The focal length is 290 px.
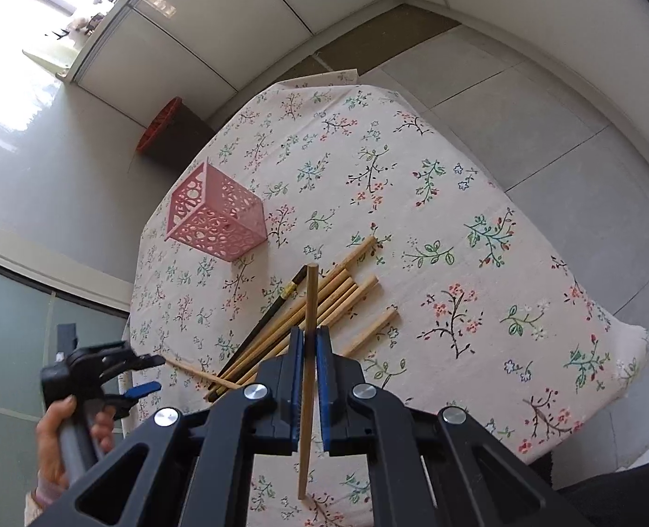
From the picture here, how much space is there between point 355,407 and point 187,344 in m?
0.357

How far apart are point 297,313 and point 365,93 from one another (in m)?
0.303

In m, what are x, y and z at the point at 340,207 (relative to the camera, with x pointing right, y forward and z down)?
(0.017, 0.300, -0.059)

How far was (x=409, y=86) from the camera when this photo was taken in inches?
26.07

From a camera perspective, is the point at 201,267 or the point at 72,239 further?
the point at 72,239

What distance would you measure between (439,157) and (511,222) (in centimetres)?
10.0

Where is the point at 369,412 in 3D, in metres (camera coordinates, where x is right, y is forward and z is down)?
(0.013, 0.073, 0.042)

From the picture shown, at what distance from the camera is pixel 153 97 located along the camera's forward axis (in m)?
0.904

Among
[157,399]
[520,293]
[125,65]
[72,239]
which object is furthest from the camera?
[125,65]

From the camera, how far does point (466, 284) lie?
0.679 feet

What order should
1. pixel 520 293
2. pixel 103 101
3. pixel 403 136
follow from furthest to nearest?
pixel 103 101 > pixel 403 136 > pixel 520 293

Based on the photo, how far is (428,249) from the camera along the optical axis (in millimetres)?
234

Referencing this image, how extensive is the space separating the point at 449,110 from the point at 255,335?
0.645 meters

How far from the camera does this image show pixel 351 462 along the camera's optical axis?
20.1cm

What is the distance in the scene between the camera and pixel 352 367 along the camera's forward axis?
0.095m

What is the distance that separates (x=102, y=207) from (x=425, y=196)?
2.928 feet

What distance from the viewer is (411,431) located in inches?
2.45

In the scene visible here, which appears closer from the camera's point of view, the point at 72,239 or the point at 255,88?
the point at 72,239

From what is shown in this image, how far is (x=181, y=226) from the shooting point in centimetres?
27.8

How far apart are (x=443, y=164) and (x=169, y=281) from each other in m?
0.447

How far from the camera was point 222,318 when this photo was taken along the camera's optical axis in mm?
339

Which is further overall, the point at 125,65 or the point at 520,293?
the point at 125,65

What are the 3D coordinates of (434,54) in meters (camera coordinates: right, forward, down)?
(0.344, 0.656, -0.633)
